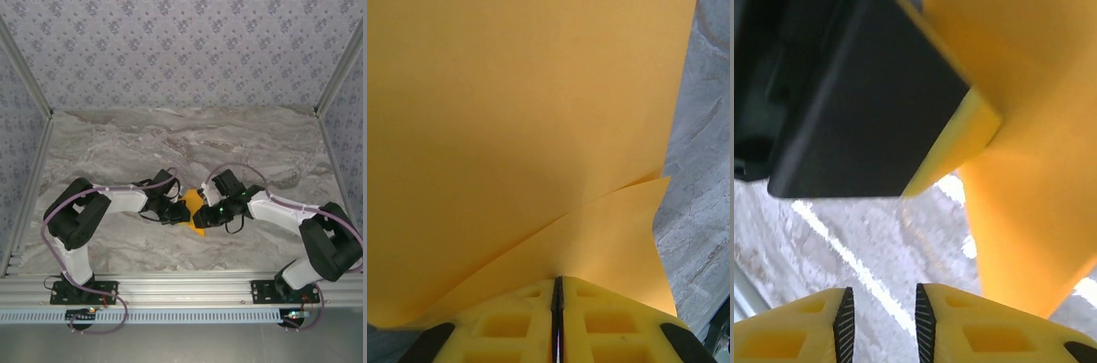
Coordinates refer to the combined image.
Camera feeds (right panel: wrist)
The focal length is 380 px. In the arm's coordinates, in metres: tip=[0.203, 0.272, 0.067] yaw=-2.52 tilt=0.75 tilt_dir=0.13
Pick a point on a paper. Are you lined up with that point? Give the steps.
Paper: at (1064, 120)
Spot straight below the gripper: (982, 243)
Offset right in the picture: about 0.026 m
Offset up in the picture: about 0.043 m
Picture right, in the arm's axes = (cos(yaw), sin(yaw)) = (cos(-2.52), sin(-2.52)) = (-0.813, -0.582)
Picture up, in the arm's axes = (-sin(yaw), cos(yaw)) = (0.582, -0.813)
Move = offset right * picture right + offset up * picture up = 0.026 * (-0.813, -0.582) + 0.043 * (0.582, -0.813) = (0.004, -0.050) m
Goal = tip + move = (0.203, 0.272) + (0.004, -0.050) = (0.207, 0.222) m
Distance to move = sqrt(0.004^2 + (-0.050)^2) = 0.050 m
Lined up (within 0.02 m)? 0.050 >= 0.02, so no
